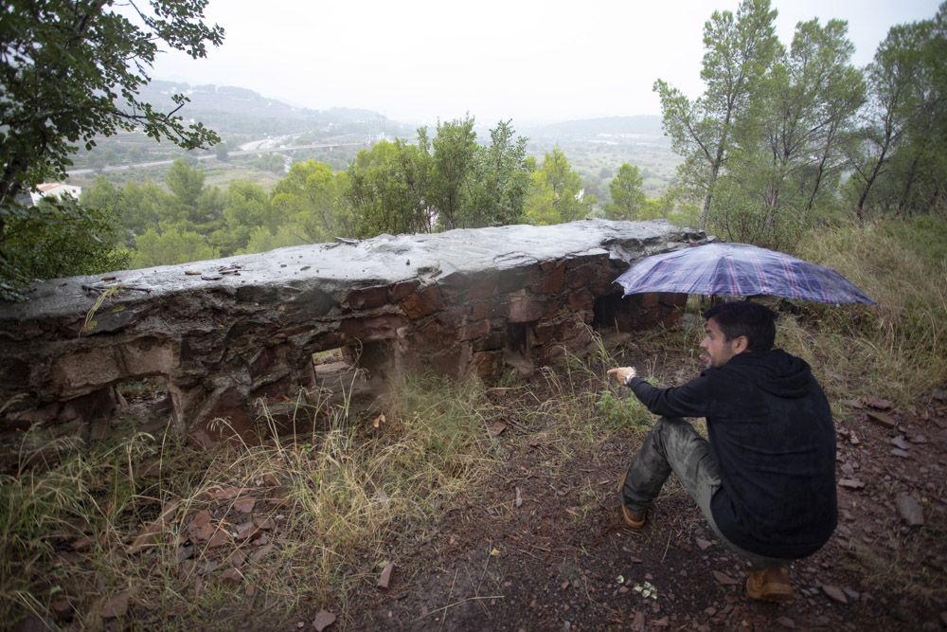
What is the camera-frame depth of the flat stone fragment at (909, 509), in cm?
237.1
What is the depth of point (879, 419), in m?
3.062
